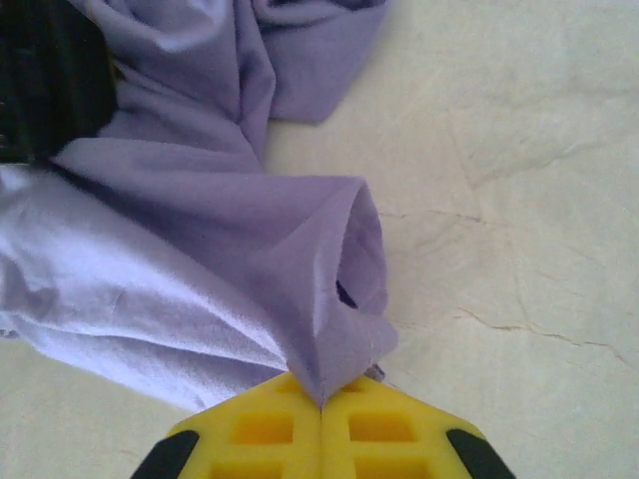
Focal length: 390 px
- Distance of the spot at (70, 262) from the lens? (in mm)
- 147 millimetres
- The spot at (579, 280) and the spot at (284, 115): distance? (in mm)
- 168 millimetres
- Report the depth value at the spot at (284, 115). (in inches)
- 8.2 inches
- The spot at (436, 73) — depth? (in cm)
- 20.1 centimetres
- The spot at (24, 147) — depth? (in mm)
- 142 millimetres
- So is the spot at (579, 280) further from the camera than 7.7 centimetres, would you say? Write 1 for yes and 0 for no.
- 1
